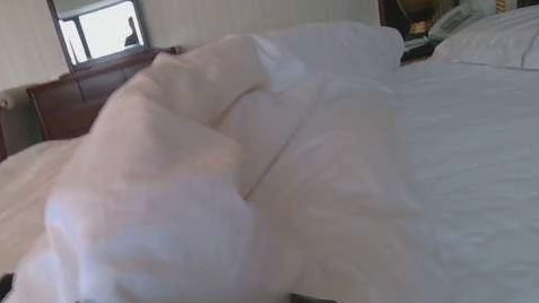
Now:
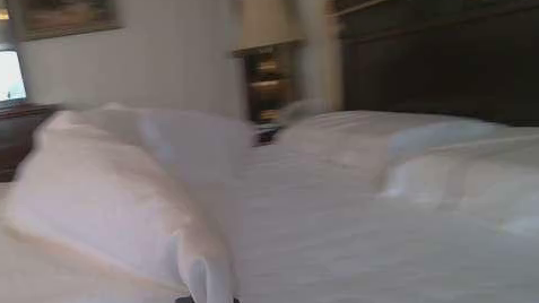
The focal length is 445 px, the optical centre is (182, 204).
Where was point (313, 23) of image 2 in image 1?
out of view
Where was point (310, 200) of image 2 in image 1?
[499, 110]
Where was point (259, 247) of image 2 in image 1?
[445, 162]
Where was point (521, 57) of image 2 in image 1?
out of view
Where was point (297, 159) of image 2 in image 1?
[467, 70]
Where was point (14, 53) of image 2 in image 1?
[130, 3]
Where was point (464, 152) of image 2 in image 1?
out of view
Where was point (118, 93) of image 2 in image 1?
[238, 27]
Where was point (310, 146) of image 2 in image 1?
[483, 53]
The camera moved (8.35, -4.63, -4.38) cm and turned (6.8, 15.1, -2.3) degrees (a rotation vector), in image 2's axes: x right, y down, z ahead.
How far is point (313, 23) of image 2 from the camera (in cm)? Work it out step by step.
Match in image 1: out of view, so can't triangulate
Estimated depth ≈ 235.6 cm
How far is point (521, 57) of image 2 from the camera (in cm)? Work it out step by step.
Match in image 1: out of view, so can't triangulate
Estimated depth ≈ 119.6 cm
